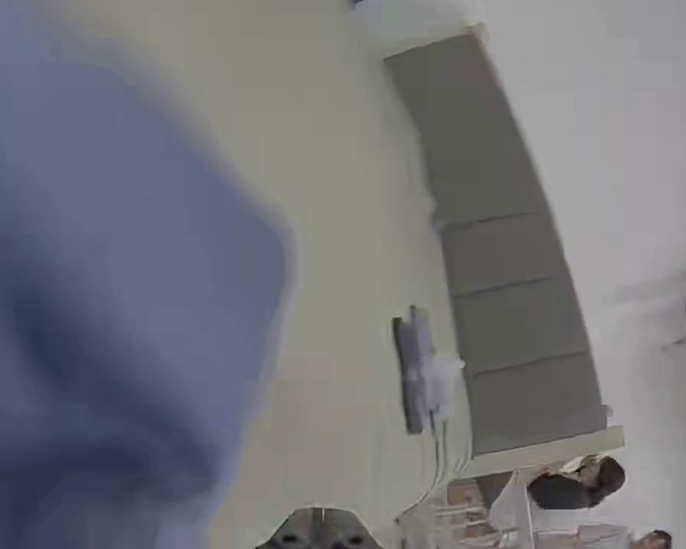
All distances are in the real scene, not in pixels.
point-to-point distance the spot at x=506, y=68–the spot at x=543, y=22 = 23 centimetres
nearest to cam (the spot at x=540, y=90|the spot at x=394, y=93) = the spot at x=394, y=93
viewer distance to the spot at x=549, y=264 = 86 centimetres
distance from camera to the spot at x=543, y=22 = 120 centimetres
